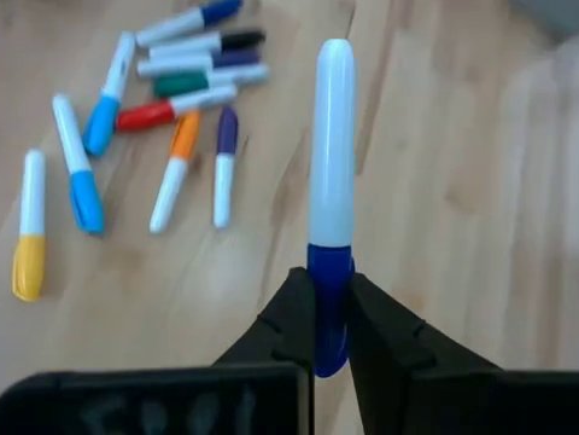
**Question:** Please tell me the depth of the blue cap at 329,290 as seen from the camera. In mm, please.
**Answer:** 99

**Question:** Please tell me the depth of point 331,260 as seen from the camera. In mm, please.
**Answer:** 97

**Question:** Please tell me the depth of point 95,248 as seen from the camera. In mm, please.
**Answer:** 244

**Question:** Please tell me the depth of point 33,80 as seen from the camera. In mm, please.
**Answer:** 247

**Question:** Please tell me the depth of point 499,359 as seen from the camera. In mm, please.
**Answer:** 349

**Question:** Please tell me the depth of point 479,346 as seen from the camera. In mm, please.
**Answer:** 343

